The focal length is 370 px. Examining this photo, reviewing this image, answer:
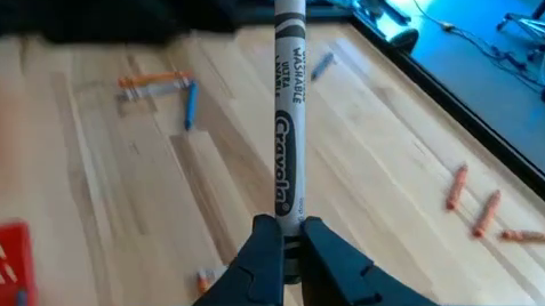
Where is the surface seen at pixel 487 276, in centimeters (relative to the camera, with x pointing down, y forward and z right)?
(12.2, 36.0, 21.0)

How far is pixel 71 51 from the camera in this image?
470 millimetres

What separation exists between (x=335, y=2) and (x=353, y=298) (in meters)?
0.740

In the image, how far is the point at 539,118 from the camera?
8.150 feet

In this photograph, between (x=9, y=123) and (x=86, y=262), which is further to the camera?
(x=9, y=123)

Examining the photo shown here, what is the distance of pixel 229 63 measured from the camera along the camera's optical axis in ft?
1.733

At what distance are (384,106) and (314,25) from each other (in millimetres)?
228

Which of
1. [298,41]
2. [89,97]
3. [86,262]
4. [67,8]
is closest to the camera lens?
[298,41]

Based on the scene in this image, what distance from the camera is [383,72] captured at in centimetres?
60.7

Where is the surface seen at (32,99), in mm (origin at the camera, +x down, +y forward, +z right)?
(-58, 395, -261)

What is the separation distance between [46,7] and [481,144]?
534 millimetres

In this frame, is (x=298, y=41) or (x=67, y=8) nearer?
(x=298, y=41)

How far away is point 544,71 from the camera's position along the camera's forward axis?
288.9 cm

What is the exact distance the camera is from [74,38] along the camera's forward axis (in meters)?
0.168

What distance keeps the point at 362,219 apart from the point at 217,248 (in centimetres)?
15.3

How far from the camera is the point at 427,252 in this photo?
0.366 meters

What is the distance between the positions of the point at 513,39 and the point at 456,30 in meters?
0.536

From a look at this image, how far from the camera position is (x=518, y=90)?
269.2 cm

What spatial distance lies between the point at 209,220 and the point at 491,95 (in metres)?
2.764

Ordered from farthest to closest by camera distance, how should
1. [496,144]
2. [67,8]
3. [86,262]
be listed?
[496,144] > [86,262] > [67,8]

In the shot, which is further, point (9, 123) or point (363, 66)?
point (363, 66)

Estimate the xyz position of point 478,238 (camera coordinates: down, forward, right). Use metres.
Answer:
(0.091, 0.395, 0.219)

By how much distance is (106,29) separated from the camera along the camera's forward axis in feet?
0.512
